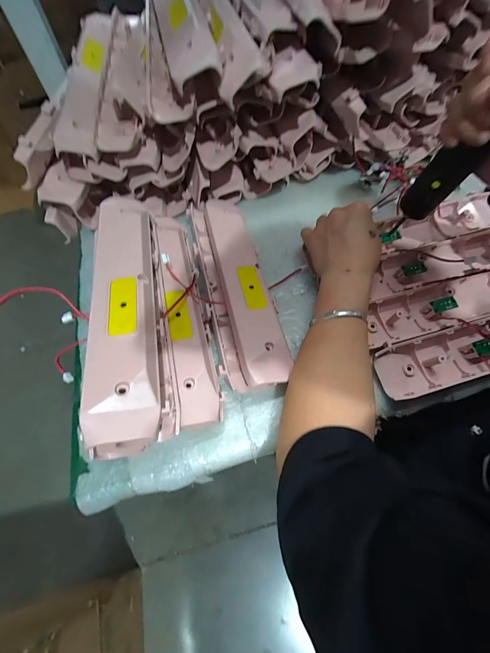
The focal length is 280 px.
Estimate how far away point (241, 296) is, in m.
0.321
